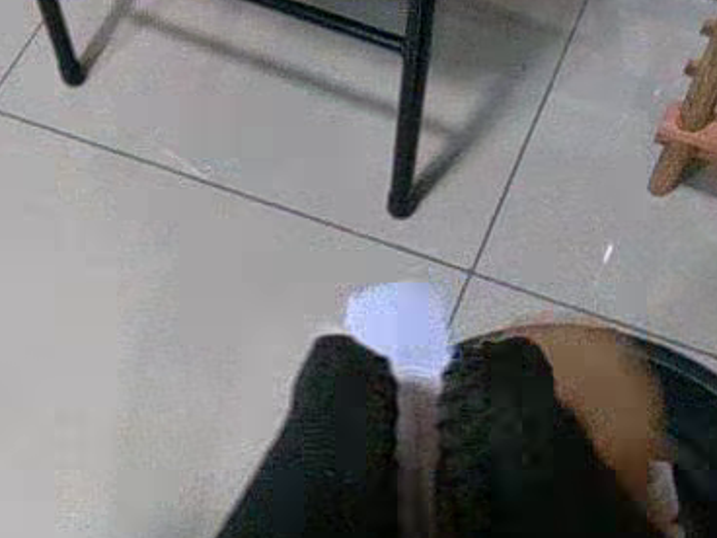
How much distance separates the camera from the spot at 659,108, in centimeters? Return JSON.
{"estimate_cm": 74.1}
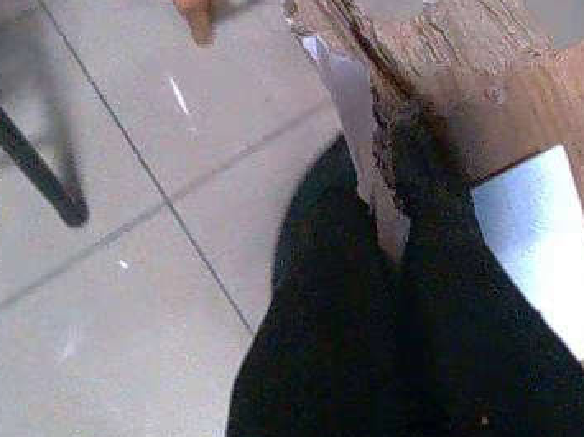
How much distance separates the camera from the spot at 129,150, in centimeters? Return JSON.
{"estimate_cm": 69.7}
